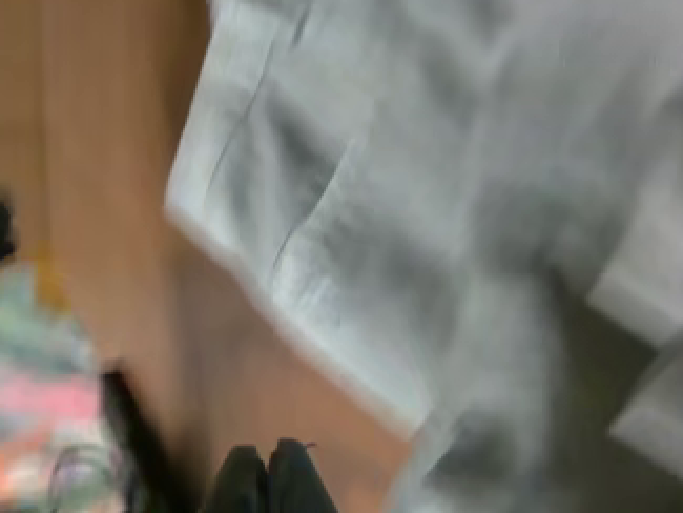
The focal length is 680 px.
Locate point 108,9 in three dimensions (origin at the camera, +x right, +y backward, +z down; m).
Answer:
(-0.193, -0.540, -0.204)

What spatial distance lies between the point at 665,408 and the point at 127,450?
49.6 cm

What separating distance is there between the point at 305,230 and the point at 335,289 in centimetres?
2.7

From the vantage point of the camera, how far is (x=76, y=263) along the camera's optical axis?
0.77m

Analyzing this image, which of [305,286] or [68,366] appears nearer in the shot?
[305,286]

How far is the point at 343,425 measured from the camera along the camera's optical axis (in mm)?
298

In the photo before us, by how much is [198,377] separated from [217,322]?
0.06 meters

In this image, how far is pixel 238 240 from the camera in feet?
0.90

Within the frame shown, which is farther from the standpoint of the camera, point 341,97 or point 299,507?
point 341,97

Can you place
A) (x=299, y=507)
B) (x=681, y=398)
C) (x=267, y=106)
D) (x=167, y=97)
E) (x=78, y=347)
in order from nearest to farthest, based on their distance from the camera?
(x=299, y=507) < (x=681, y=398) < (x=267, y=106) < (x=167, y=97) < (x=78, y=347)

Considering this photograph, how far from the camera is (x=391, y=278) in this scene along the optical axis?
205 mm

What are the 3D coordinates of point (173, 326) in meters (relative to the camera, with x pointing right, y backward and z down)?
(-0.123, -0.486, 0.051)

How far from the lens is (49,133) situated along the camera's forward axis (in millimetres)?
840

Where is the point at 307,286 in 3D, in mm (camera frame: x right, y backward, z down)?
(-12, -232, 10)

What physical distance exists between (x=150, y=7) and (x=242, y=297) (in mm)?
218

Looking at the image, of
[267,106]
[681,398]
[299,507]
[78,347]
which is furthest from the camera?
[78,347]

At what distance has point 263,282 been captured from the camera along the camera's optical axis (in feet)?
0.84

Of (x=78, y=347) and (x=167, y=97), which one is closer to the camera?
(x=167, y=97)

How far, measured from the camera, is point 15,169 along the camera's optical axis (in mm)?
866

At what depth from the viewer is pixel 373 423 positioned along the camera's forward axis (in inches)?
10.96

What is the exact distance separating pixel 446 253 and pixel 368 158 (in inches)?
1.77

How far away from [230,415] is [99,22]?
1.192ft

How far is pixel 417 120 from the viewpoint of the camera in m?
0.20
